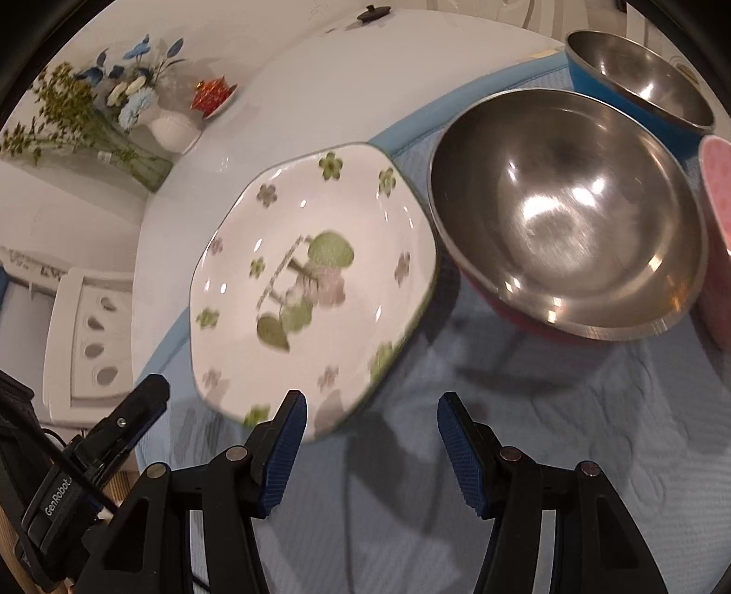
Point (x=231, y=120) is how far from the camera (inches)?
The distance from the camera to point (x=231, y=120) is 16.5 inches.
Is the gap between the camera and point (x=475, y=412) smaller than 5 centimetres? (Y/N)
N
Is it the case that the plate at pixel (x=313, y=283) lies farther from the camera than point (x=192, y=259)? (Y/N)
N
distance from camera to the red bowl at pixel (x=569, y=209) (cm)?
Looking through the camera, the red bowl at pixel (x=569, y=209) is about 10.3 centimetres away.
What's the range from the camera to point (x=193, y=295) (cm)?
The distance from the camera to point (x=193, y=295) is 19.7 centimetres.
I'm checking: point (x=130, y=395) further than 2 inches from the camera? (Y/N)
Y
